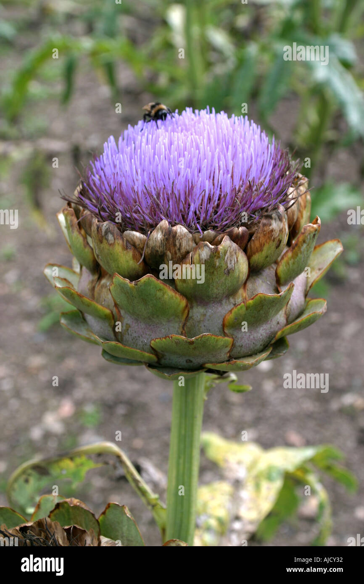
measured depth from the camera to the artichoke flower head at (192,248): 34.1 centimeters
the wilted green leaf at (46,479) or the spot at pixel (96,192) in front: the spot at pixel (96,192)
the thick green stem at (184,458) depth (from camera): 38.7 centimeters
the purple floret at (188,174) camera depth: 34.9 centimeters
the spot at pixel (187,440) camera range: 38.5 centimeters
